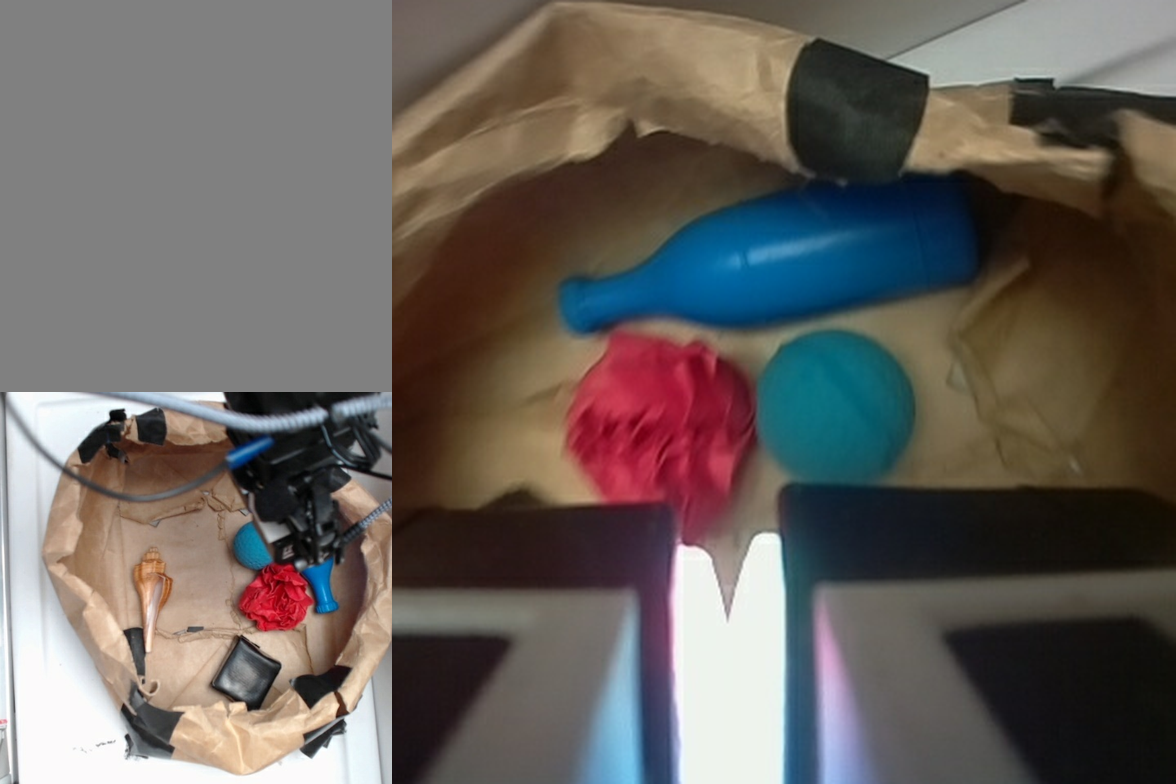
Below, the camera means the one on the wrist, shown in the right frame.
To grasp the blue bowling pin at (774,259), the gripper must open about 32 mm.
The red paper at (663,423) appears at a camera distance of 168 mm.
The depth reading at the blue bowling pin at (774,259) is 170 mm.
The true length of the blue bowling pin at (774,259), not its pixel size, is 111 mm.
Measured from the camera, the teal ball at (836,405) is 164 mm away.
